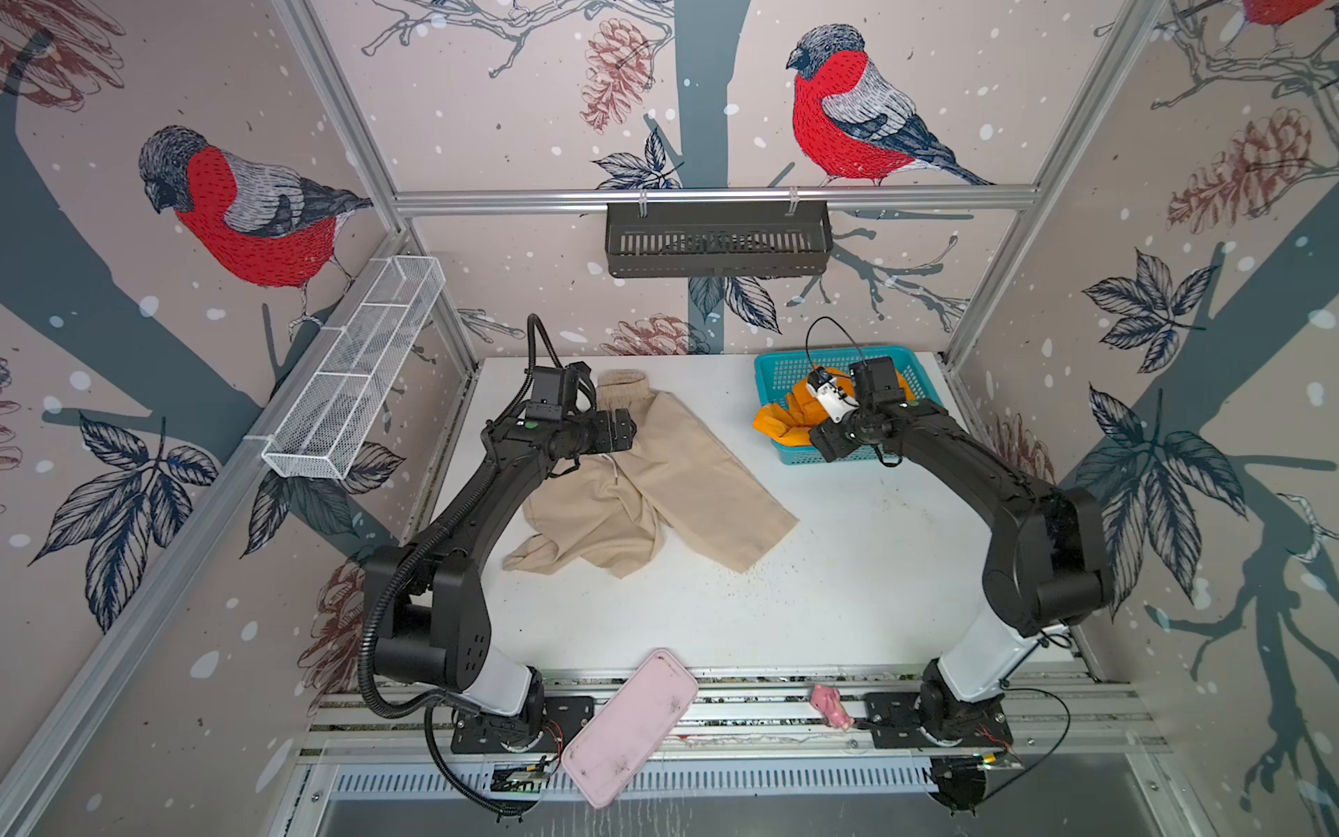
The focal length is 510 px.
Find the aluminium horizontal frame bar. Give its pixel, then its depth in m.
(718, 199), 0.921 m
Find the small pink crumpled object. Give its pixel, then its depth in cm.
(827, 700), 73.3 cm
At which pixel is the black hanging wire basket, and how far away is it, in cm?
(640, 244), 95.1 cm
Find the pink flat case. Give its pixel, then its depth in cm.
(611, 753), 69.4 cm
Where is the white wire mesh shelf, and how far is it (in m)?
(318, 434), 0.706 m
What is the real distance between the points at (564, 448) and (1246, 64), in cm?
93.7
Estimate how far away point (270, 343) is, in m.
0.700
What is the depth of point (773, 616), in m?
0.848
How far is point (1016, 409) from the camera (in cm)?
102.9
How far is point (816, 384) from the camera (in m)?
0.848
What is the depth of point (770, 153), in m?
0.916
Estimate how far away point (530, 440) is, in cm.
61.1
